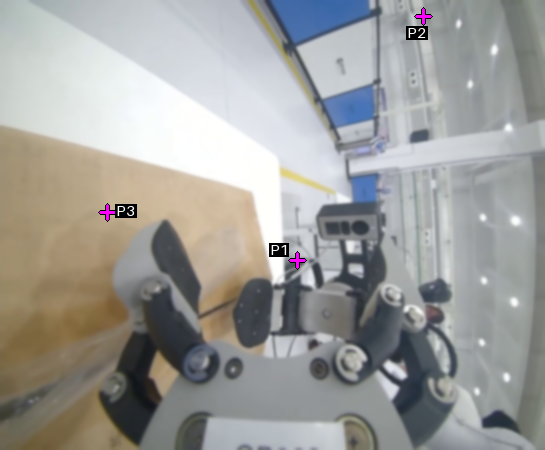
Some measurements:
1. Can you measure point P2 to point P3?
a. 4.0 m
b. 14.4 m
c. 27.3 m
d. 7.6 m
d
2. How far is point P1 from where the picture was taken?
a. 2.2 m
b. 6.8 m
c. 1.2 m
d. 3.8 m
a
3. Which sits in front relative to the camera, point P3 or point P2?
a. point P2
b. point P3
b
